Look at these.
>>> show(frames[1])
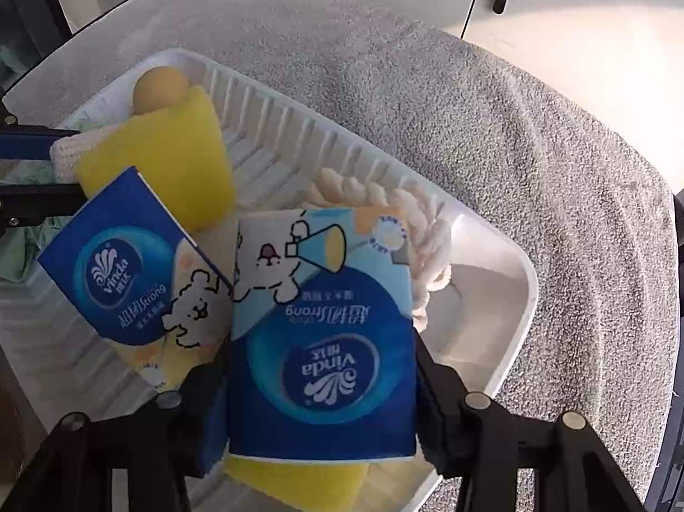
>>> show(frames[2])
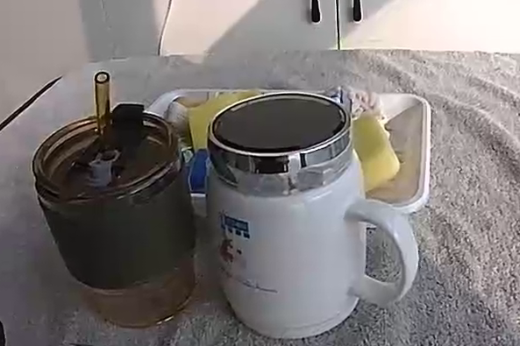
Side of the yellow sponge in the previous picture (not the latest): left.
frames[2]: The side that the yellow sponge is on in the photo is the right.
